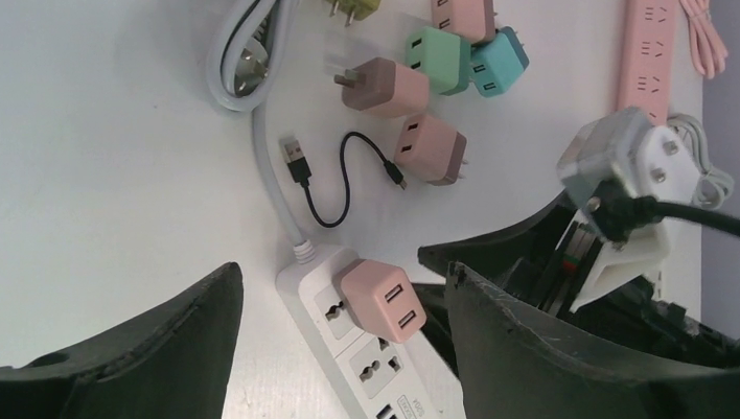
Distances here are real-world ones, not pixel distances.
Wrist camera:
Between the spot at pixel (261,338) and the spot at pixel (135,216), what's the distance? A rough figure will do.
11 cm.
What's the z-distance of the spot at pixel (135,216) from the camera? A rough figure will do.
24 cm.
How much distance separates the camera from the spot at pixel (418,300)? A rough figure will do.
25 cm.
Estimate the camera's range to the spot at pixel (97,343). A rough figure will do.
8 cm.
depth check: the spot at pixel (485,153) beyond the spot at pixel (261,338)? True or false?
True.
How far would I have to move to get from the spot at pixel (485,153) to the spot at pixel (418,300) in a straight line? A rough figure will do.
19 cm.
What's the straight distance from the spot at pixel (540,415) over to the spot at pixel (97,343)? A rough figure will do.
8 cm.
